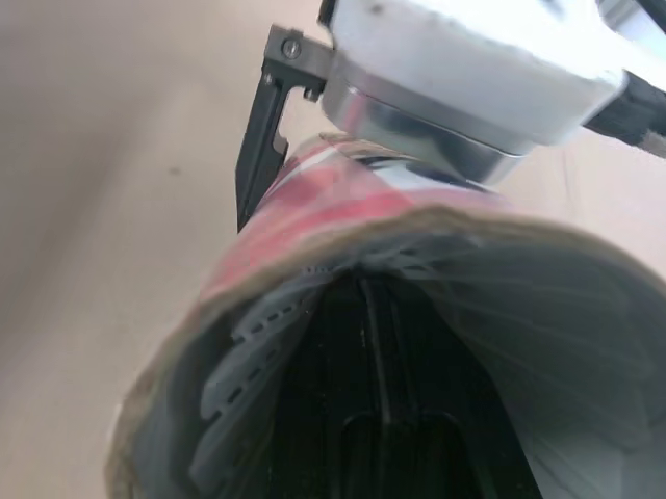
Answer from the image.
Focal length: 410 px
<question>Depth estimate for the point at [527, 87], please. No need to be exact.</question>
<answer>about 6 centimetres</answer>
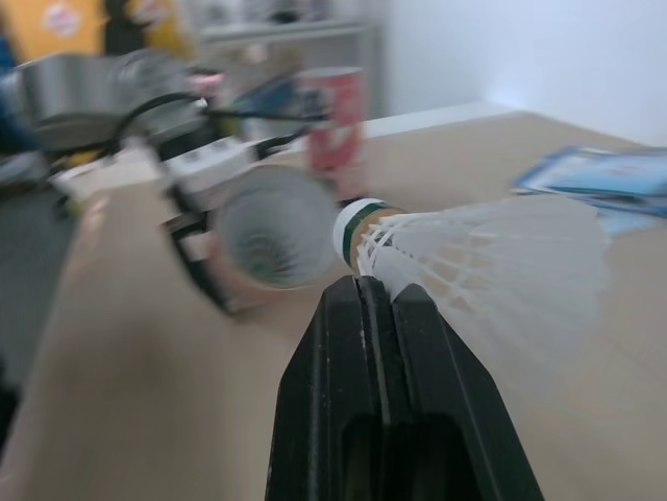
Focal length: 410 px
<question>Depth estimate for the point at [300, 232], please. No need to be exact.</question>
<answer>about 25 centimetres</answer>
